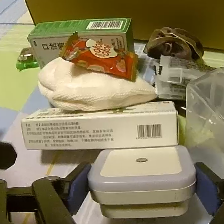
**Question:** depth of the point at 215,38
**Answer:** 26.2 centimeters

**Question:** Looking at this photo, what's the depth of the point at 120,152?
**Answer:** 15.1 centimeters

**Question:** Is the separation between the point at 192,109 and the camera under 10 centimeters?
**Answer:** no

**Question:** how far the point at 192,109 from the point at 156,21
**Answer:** 16.3 centimeters

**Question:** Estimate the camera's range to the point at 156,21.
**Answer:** 27.3 centimeters

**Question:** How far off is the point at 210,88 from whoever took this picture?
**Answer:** 13.4 centimeters

